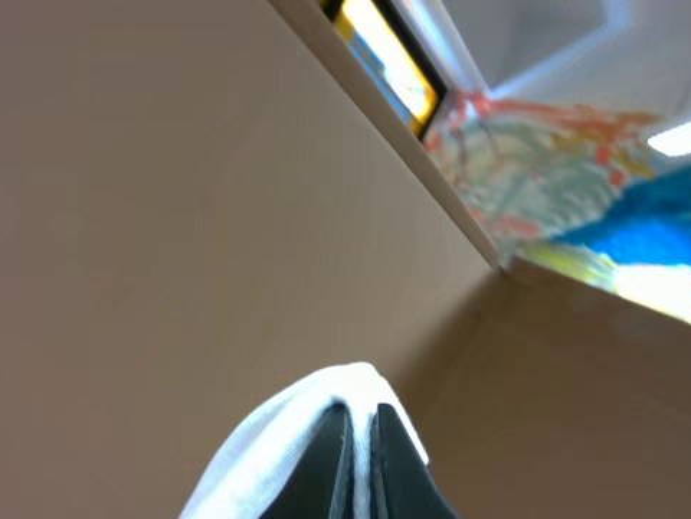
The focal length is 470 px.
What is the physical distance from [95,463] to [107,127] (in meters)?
0.321

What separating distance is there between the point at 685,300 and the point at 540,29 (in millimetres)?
1642

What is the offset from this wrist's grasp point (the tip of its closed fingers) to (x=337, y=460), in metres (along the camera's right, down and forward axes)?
(-0.005, -0.004, -0.026)

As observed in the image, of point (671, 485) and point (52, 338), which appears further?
point (671, 485)

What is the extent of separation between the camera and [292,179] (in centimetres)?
50.4

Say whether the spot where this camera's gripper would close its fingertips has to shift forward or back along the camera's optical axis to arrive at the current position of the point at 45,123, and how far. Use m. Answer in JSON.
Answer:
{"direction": "forward", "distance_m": 0.242}

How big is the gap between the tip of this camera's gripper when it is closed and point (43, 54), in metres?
0.354

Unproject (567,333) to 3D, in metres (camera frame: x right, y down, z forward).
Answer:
(0.407, 0.136, 0.834)

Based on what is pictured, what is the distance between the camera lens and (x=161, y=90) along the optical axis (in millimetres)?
383

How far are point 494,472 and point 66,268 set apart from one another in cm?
76.7

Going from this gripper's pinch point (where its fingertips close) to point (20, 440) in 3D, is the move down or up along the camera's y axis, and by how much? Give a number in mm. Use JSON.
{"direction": "down", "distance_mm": 119}

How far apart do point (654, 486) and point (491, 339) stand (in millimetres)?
347

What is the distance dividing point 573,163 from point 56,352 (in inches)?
101.93

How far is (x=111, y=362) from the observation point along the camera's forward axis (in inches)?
17.05

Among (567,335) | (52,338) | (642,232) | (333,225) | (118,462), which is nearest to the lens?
(52,338)

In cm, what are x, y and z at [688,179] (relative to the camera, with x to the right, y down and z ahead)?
(160.2, -37.2, 208.9)

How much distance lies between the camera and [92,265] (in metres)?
0.390

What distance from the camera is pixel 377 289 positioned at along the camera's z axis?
2.219ft

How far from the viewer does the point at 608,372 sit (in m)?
0.776

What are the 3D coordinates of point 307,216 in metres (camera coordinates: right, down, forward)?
(-0.043, -0.048, 0.536)

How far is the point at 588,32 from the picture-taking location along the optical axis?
2.363 meters

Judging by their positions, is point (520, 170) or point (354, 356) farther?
point (520, 170)

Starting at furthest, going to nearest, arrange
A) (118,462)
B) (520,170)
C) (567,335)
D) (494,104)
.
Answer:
(494,104) → (520,170) → (567,335) → (118,462)

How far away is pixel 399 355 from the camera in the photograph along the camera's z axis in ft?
2.576

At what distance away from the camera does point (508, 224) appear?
8.409 feet

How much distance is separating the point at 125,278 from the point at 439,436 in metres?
0.705

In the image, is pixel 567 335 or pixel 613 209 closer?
pixel 567 335
